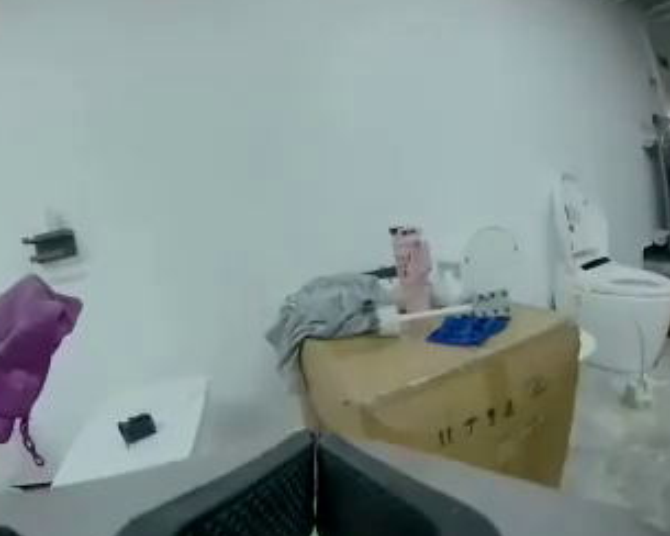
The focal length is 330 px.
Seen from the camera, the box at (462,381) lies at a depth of 574 mm.
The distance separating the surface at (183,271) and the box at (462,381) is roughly 991 mm.
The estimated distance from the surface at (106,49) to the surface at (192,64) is 353 mm.
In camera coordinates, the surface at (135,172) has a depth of 1059 mm.
